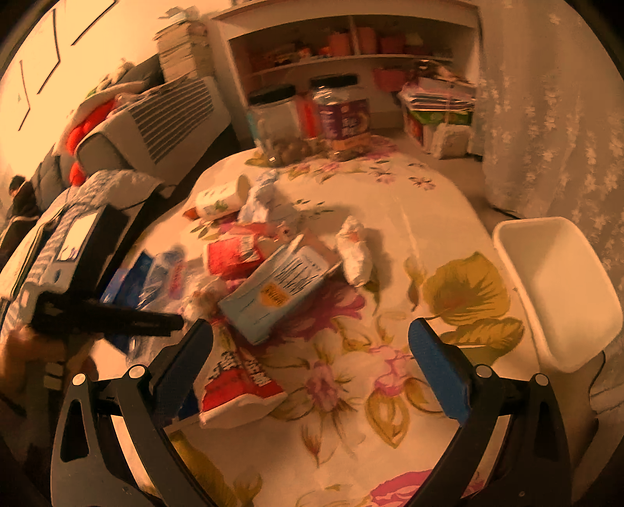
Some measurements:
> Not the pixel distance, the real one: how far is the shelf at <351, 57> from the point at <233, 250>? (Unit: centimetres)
approximately 107.0 centimeters
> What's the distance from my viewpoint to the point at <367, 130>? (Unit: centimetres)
approximately 41.9 centimeters
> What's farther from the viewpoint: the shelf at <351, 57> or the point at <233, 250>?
the shelf at <351, 57>
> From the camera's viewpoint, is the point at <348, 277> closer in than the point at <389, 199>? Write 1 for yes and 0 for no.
1
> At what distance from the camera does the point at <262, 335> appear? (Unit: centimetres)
approximately 19.9 centimeters
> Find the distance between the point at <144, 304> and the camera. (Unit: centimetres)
approximately 22.7 centimeters
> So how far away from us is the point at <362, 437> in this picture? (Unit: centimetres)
approximately 14.7 centimeters
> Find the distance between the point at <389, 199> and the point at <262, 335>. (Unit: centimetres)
approximately 25.3 centimeters
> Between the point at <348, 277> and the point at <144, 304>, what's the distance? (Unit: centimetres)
approximately 23.5 centimeters
